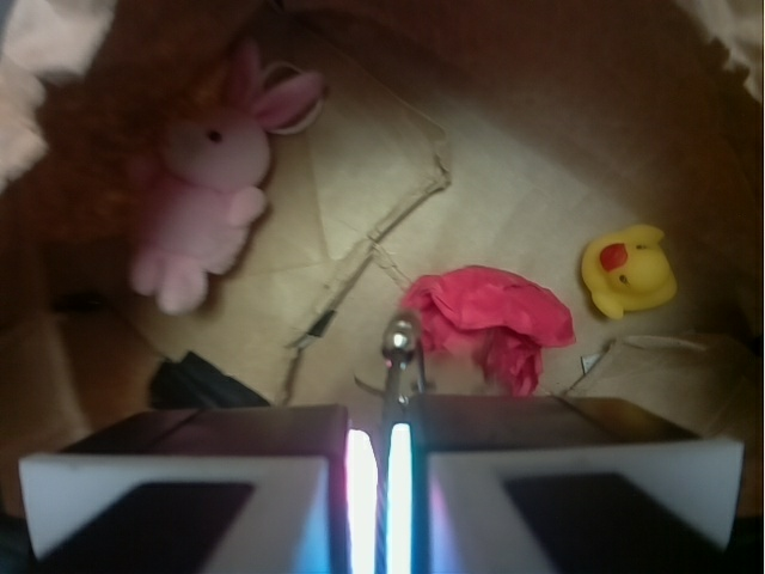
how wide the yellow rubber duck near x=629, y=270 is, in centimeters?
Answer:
2.7 centimeters
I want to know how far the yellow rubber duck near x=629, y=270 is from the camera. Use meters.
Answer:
0.125 meters
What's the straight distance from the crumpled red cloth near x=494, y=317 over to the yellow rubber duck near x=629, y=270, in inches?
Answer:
2.0 inches
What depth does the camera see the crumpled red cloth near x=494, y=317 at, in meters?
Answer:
0.117 meters
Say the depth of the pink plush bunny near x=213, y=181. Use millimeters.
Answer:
140 millimeters
